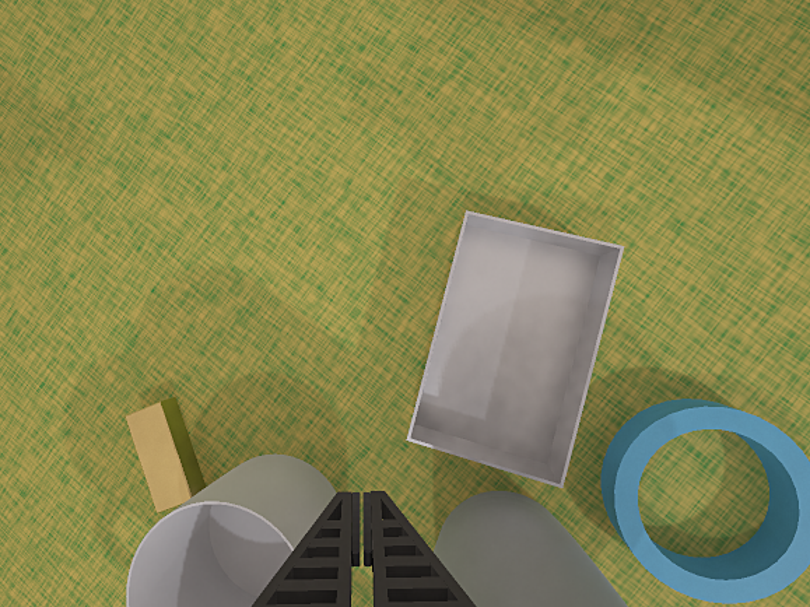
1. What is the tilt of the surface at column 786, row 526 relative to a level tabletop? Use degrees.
90
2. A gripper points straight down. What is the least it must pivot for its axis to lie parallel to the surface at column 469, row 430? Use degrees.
90
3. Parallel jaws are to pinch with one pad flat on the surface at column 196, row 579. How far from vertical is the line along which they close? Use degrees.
89
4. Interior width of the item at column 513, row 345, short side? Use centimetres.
8.0
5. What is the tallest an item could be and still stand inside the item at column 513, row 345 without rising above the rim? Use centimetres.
3.5
